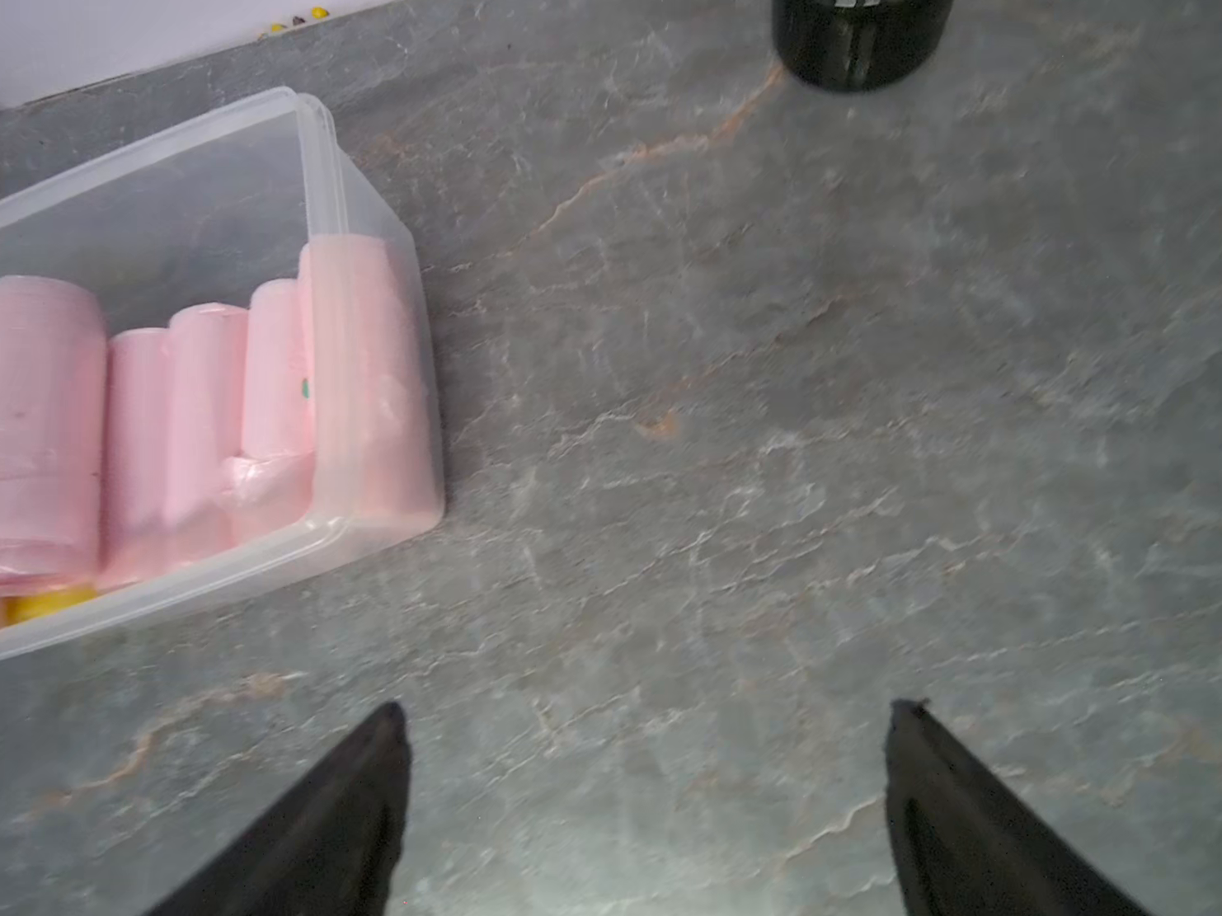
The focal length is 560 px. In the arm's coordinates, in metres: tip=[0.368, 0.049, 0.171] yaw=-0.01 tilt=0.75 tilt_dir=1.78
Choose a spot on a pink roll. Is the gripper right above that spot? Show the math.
Pink roll: at (14, 534)
Going straight down, the gripper lands at: (713, 650)
Error right in the picture ≈ -0.283 m
Error up in the picture ≈ 0.043 m
Picture right, in the arm's axes = (cos(yaw), sin(yaw)) = (cos(-0.01), sin(-0.01)) = (1.000, -0.010)
Picture up, in the arm's axes = (-sin(yaw), cos(yaw)) = (0.010, 1.000)
Move = error right * picture right + error up * picture up = -0.283 * (1.000, -0.010) + 0.043 * (0.010, 1.000) = (-0.283, 0.046) m
Target = tip + move = (0.368, 0.049) + (-0.283, 0.046) = (0.085, 0.095) m
Length of the move = sqrt((-0.283)^2 + 0.046^2) = 0.287 m
Lined up (within 0.02 m)? 0.287 >= 0.02, so no
